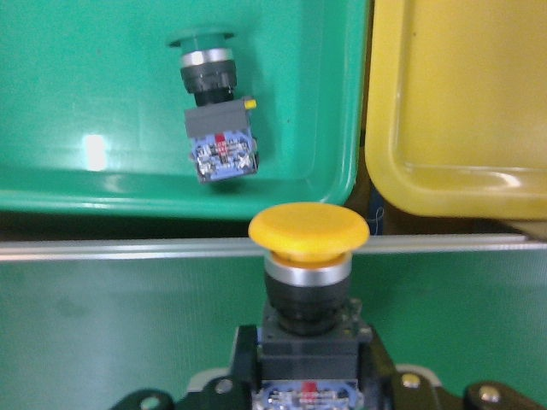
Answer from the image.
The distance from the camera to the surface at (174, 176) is 24.0 cm.
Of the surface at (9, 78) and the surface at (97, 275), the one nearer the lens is the surface at (97, 275).
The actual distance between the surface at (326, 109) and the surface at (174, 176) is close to 9.8 cm.
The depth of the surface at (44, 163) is 23.8 cm.
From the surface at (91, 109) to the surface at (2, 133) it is 5.5 cm.
